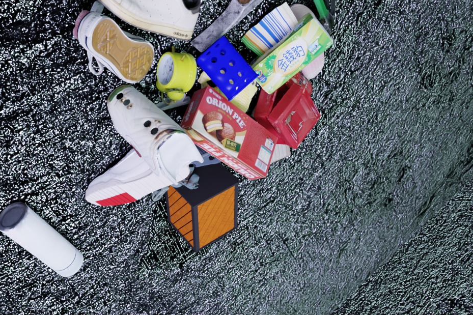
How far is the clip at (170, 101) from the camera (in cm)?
105.1
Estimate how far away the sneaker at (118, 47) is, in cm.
84.2
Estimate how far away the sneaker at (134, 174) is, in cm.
104.0
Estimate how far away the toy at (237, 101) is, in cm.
112.1
